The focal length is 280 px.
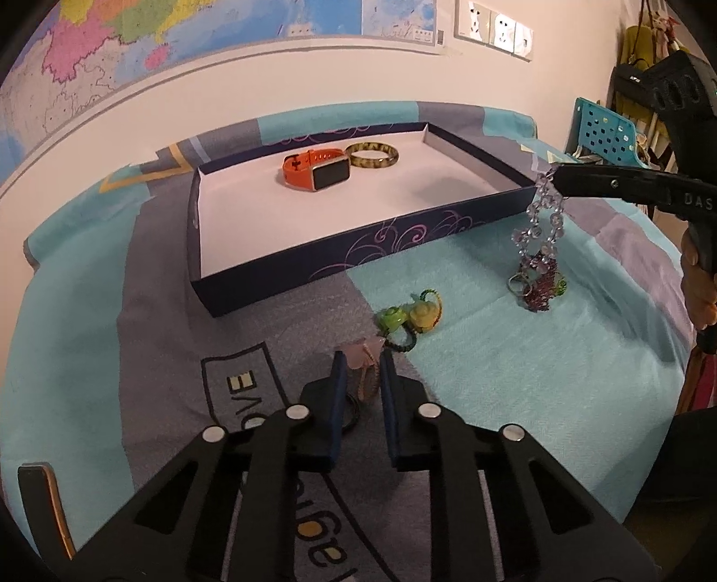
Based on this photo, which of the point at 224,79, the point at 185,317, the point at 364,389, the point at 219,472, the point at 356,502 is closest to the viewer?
the point at 219,472

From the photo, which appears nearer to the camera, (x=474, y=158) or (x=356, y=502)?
(x=356, y=502)

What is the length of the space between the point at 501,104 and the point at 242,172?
0.549 metres

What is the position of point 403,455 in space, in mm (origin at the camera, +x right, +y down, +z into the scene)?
(11, 44, 62)

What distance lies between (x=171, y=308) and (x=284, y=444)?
0.141 metres

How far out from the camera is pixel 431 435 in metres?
0.069

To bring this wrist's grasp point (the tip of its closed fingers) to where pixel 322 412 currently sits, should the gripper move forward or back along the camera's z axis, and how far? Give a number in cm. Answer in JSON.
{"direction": "back", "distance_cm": 5.3}

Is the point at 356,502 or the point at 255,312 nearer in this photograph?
the point at 356,502

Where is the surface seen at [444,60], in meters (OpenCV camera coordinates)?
(0.144, -0.395, 0.337)

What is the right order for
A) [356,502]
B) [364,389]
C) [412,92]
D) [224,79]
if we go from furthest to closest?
[412,92]
[224,79]
[364,389]
[356,502]

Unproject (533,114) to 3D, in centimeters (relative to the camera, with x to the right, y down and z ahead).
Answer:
(44.3, -44.8, 49.6)

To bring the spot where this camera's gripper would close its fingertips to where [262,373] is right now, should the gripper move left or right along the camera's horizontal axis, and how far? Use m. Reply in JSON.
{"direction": "left", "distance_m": 0.050}

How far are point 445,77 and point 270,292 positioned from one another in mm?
472

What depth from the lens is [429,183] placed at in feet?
0.843

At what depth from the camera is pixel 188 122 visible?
258 mm

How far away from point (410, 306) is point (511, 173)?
20.3 cm

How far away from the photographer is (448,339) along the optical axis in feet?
0.474

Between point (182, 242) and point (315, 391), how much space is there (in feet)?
0.604

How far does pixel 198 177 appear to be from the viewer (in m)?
0.226

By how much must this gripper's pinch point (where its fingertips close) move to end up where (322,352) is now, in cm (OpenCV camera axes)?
(-2.0, -0.2, 0.8)

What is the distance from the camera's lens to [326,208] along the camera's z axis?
8.65 inches

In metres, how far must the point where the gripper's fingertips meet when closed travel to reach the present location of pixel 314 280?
0.062

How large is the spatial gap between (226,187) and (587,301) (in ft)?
1.146

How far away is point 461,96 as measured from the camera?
1.321ft

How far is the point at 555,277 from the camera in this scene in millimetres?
175

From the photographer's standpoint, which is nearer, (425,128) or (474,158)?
(474,158)

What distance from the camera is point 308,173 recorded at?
8.74 inches
